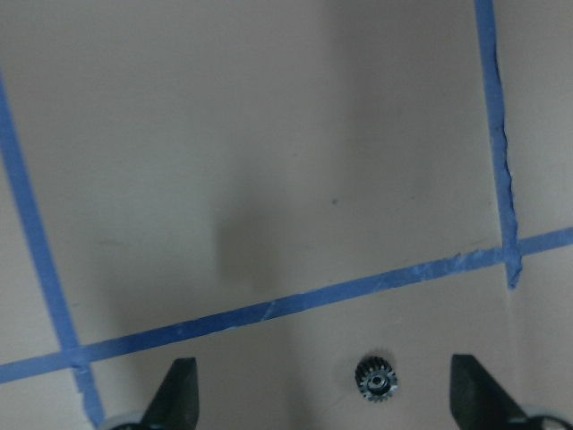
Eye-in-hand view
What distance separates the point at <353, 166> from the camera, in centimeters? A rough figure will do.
Approximately 19 cm

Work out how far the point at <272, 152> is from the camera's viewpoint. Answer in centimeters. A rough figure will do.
Approximately 18 cm

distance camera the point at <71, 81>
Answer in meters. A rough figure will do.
Approximately 0.17 m

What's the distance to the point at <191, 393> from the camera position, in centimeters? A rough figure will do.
Approximately 14 cm

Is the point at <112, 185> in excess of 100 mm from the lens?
Yes

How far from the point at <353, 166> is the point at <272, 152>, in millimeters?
Approximately 37 mm

